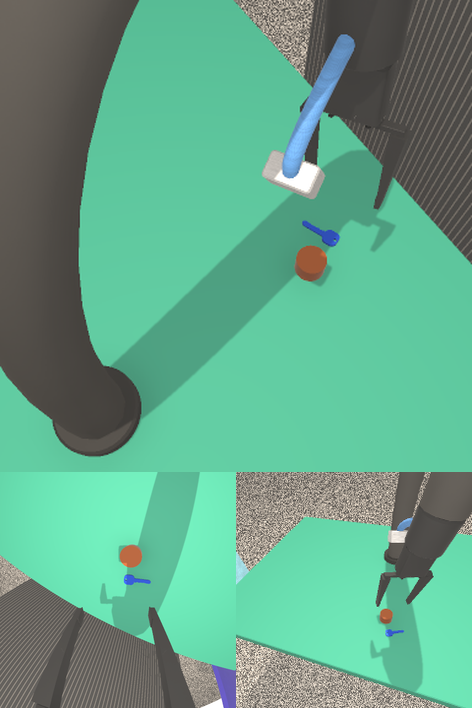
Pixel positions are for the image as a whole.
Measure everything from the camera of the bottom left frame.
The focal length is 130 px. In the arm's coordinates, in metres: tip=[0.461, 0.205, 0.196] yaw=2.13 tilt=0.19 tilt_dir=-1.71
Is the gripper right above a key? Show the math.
Key: at (133, 580)
Going straight down, the gripper lands at: (128, 575)
Error right in the picture ~ 0.008 m
Error up in the picture ~ -0.010 m
Picture right, in the arm's axes = (cos(yaw), sin(yaw)) = (cos(2.13), sin(2.13)) = (-0.531, 0.848)
Picture up, in the arm's axes = (-sin(yaw), cos(yaw)) = (-0.848, -0.531)
Move = error right * picture right + error up * picture up = 0.008 * (-0.531, 0.848) + (-0.010) * (-0.848, -0.531) = (0.004, 0.012) m
New position = tip + move = (0.461, 0.205) + (0.004, 0.012) = (0.465, 0.217) m
Distance to move = sqrt(0.004**2 + 0.012**2) = 0.013 m
Lined up (within 0.02 m)? 0.013 < 0.02, so yes
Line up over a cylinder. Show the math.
Cylinder: at (131, 556)
Going straight down, the gripper lands at: (128, 575)
Error right in the picture ~ 0.006 m
Error up in the picture ~ 0.039 m
Picture right, in the arm's axes = (cos(yaw), sin(yaw)) = (cos(2.13), sin(2.13)) = (-0.531, 0.848)
Picture up, in the arm's axes = (-sin(yaw), cos(yaw)) = (-0.848, -0.531)
Move = error right * picture right + error up * picture up = 0.006 * (-0.531, 0.848) + 0.039 * (-0.848, -0.531) = (-0.036, -0.016) m
New position = tip + move = (0.461, 0.205) + (-0.036, -0.016) = (0.425, 0.189) m
Distance to move = sqrt((-0.036)**2 + (-0.016)**2) = 0.039 m
Lined up before moving (within 0.02 m)? 0.039 >= 0.02, so no
